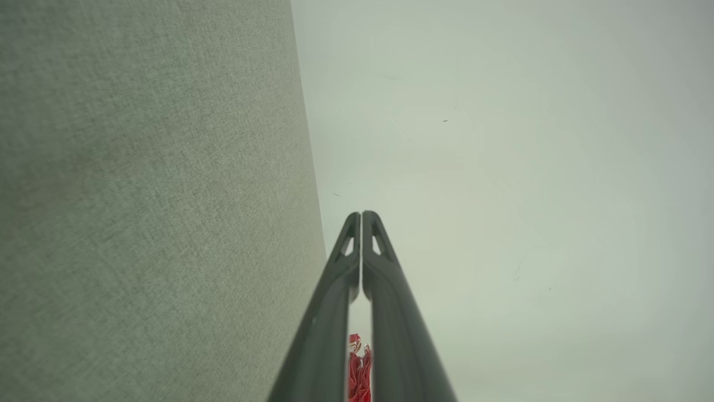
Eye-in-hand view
[INFO] pixel x=604, y=338 range from camera: 0.555 metres
[INFO] closest between pixel x=608, y=312 and pixel x=630, y=58: Pixel x=630, y=58
[INFO] deeper object, pixel x=539, y=291 vs pixel x=609, y=48: Pixel x=539, y=291
